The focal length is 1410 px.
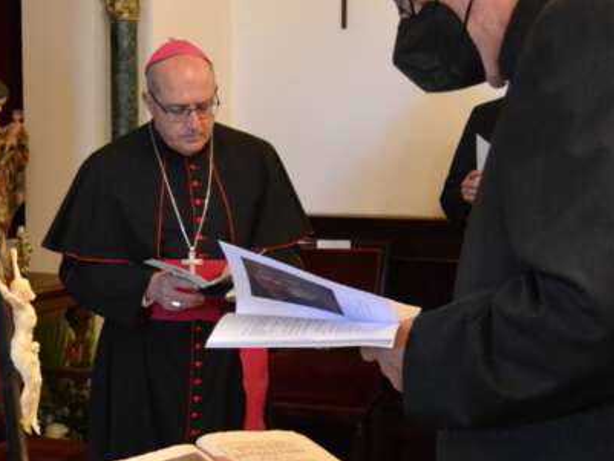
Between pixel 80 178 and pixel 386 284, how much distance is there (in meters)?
2.63

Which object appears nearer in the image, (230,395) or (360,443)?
(230,395)

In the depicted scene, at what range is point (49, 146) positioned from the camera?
6.88m

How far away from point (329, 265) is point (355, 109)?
110cm

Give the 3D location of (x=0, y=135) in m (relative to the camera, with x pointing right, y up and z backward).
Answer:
(-1.40, 0.44, -6.35)

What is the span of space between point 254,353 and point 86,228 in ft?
2.14

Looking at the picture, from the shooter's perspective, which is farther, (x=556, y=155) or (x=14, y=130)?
(x=14, y=130)

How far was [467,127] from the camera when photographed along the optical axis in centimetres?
608

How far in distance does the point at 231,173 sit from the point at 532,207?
296cm

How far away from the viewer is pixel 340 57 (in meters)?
7.14

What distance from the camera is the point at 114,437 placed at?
4.29 meters

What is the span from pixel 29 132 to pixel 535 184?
5671 millimetres

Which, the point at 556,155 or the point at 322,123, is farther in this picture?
the point at 322,123

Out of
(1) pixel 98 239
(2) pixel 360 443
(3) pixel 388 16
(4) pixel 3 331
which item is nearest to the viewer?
(4) pixel 3 331

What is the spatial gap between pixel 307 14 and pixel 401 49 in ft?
17.3

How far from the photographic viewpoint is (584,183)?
150 centimetres

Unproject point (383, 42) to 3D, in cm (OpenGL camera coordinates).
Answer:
(37, 92, -705)

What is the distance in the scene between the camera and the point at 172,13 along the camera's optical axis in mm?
6865

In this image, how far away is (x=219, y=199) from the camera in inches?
174

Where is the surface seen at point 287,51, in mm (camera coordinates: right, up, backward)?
(-108, 909, -7260)

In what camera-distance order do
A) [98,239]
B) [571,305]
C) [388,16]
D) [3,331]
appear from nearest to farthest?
[571,305], [3,331], [98,239], [388,16]

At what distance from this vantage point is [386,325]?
1.70m

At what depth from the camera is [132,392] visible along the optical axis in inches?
168
